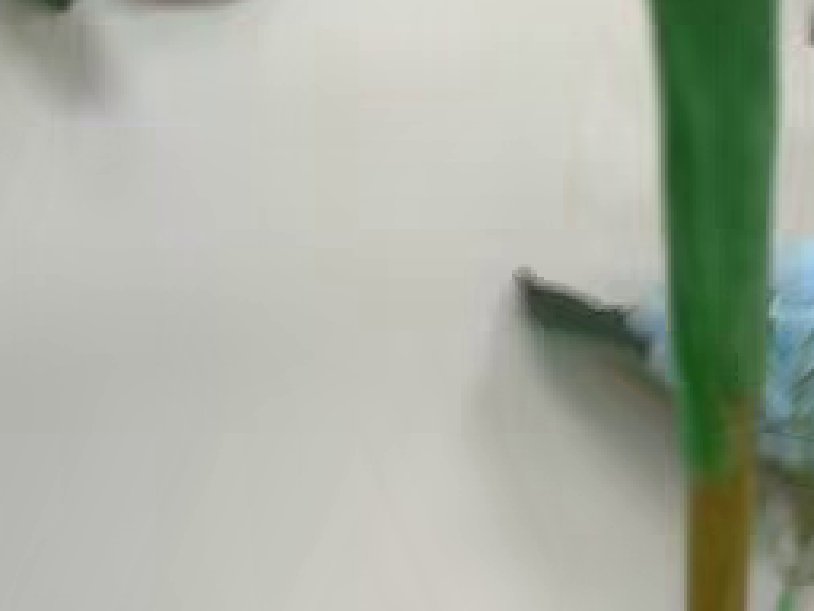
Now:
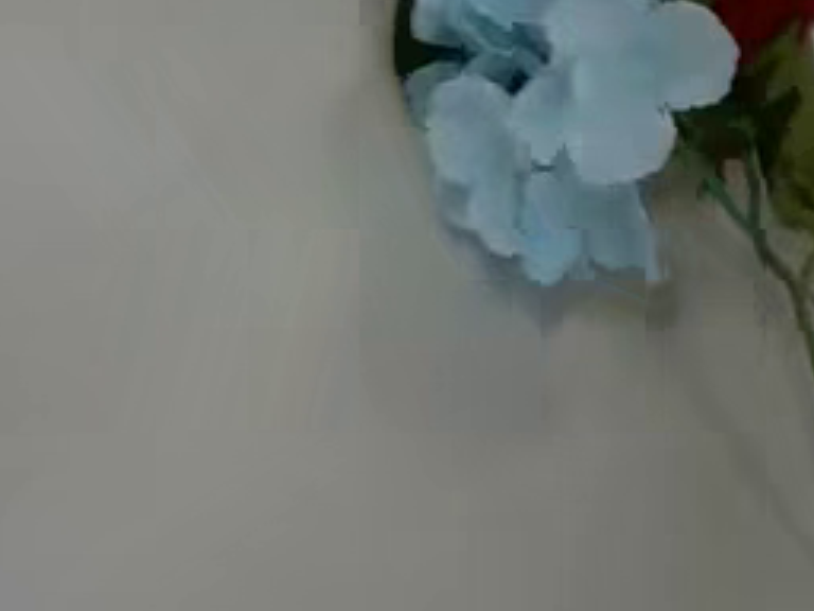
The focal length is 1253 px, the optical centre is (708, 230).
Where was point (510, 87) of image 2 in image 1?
out of view
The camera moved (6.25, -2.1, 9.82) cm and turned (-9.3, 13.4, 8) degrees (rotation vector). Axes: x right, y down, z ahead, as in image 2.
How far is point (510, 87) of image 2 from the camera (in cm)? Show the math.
In image 1: out of view, so can't triangulate
Depth ≈ 42.8 cm
